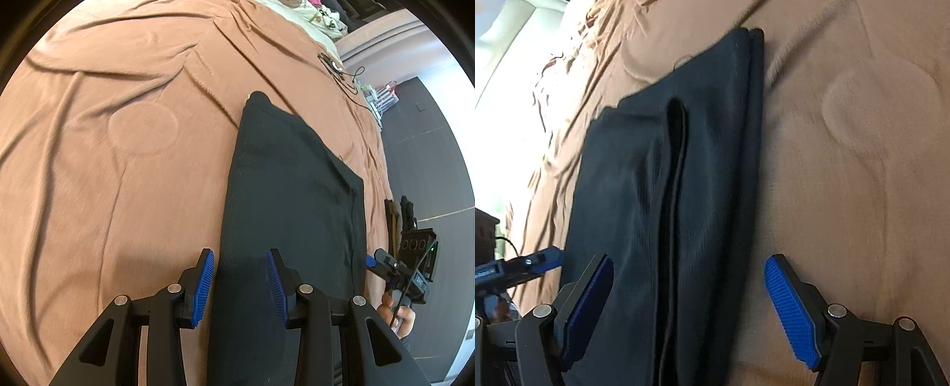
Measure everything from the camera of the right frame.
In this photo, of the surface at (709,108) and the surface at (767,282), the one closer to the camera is the surface at (767,282).
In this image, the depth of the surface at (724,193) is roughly 117 millimeters.
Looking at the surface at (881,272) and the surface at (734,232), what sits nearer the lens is the surface at (881,272).
